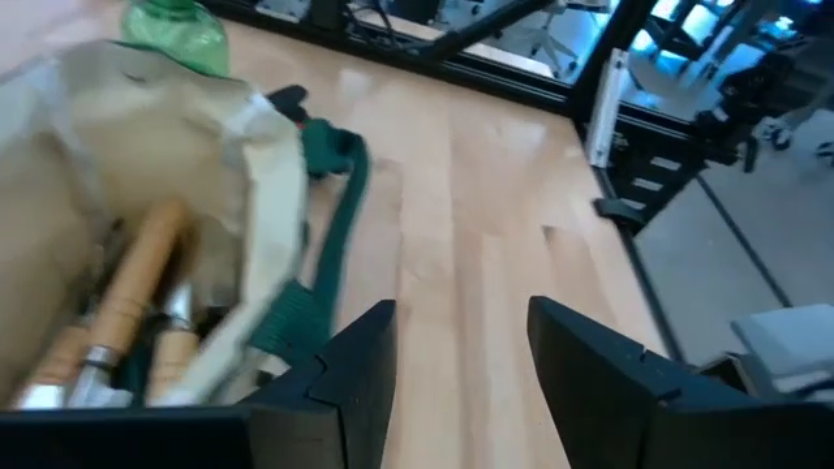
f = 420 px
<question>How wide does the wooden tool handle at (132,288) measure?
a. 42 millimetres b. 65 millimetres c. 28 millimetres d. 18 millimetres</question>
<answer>d</answer>
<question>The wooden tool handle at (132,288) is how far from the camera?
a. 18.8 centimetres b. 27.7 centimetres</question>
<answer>a</answer>
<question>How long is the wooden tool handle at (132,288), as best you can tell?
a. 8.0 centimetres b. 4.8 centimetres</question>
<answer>a</answer>
